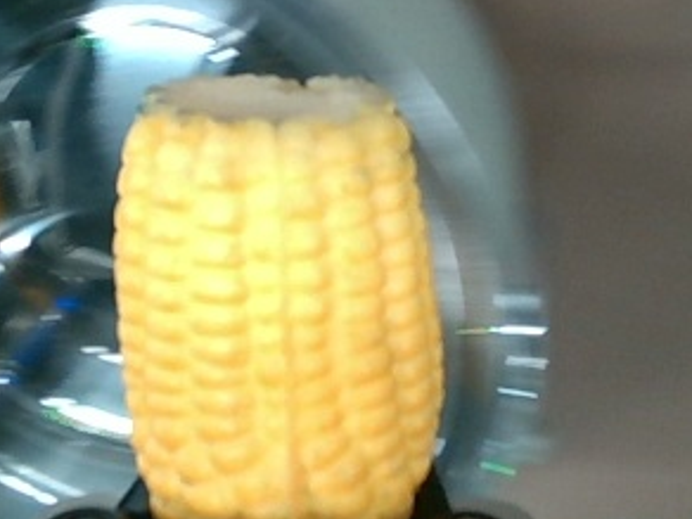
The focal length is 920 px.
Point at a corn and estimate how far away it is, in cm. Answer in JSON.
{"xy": [278, 318], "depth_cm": 11.4}
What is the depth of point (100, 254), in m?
0.318
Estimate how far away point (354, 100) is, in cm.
12.7
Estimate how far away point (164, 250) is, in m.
0.116
